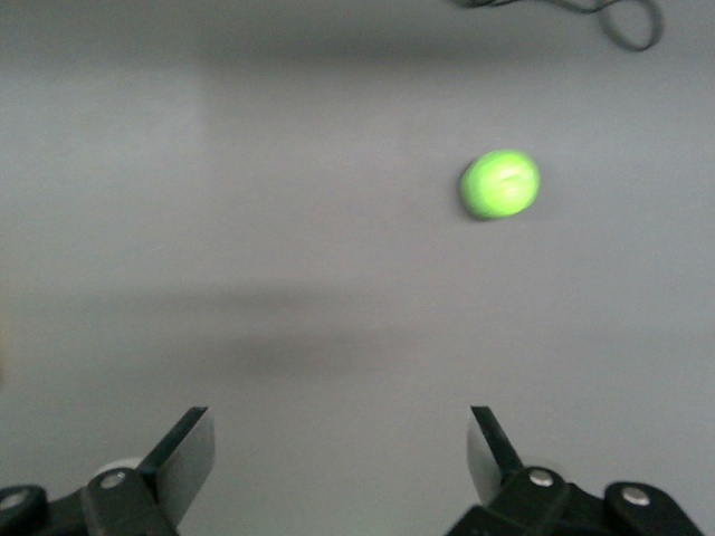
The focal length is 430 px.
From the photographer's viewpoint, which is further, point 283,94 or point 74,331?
point 74,331

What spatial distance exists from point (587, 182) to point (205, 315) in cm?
49.5

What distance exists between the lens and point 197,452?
0.452 feet

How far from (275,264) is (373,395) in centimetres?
21.4

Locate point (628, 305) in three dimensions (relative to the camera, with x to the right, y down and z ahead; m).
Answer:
(0.337, 0.045, 0.539)

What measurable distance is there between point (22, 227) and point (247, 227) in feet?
0.910

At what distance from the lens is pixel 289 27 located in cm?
47.9

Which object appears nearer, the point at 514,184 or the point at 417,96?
the point at 514,184

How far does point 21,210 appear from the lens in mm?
521

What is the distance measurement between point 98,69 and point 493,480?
0.576m

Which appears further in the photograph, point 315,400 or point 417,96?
point 315,400

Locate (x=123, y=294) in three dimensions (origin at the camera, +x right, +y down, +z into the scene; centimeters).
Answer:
(-29.9, 3.1, 54.2)

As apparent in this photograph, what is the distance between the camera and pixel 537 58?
483 millimetres

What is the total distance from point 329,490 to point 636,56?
66.1 centimetres

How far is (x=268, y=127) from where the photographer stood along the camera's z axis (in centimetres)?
50.0

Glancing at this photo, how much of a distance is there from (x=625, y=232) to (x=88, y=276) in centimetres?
66.4

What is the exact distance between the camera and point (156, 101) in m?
0.495

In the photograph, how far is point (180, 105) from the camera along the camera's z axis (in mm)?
496

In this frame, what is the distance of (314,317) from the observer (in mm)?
546

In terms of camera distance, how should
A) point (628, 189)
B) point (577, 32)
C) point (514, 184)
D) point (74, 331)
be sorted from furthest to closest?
point (74, 331) > point (628, 189) > point (577, 32) > point (514, 184)

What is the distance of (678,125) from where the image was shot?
0.496m

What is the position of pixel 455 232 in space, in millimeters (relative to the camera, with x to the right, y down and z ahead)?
(115, -45, 523)

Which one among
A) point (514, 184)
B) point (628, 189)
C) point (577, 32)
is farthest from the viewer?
point (628, 189)
